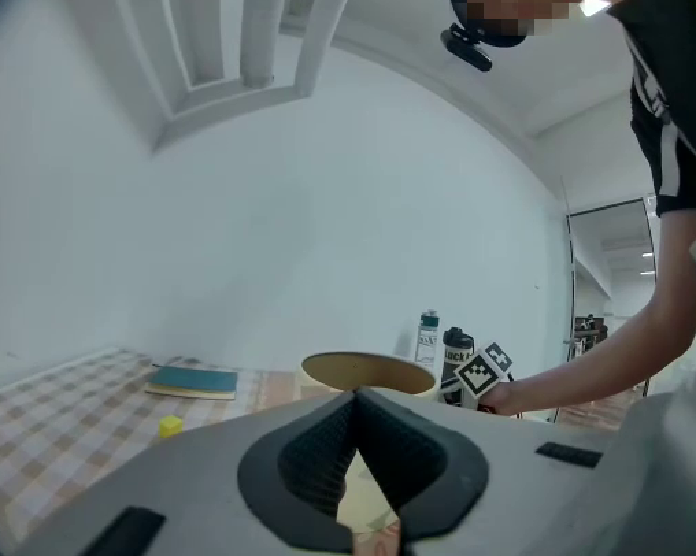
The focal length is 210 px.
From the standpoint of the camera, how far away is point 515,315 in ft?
3.593

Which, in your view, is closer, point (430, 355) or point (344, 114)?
point (430, 355)

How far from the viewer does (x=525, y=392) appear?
0.256 m

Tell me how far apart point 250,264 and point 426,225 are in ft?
2.436

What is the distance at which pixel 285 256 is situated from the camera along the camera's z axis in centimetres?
67.9

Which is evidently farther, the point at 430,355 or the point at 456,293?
the point at 456,293

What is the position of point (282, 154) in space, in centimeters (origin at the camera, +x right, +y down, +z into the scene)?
(-24.6, -46.6, 69.7)

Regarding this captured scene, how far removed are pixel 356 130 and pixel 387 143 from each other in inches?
5.91

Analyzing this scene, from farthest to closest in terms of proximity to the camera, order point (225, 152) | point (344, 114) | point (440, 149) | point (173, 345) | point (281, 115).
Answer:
point (440, 149) → point (344, 114) → point (281, 115) → point (225, 152) → point (173, 345)

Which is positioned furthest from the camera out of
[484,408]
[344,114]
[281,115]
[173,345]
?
[344,114]

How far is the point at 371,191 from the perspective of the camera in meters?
0.802

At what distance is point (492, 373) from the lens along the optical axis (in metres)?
0.279

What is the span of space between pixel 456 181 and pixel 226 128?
110.8cm

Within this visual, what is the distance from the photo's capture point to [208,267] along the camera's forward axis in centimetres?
59.7

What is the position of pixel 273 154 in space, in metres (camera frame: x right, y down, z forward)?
(-0.279, -0.461, 0.685)

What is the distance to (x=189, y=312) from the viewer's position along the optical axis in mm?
566

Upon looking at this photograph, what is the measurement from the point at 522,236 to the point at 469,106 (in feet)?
3.747

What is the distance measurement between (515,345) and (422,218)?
3.523ft

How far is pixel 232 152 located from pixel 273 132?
0.583 ft

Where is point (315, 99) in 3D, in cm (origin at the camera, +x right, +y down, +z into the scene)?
(-15.0, -79.6, 75.3)

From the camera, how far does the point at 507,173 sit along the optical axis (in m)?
1.202

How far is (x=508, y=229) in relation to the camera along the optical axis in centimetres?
112.6
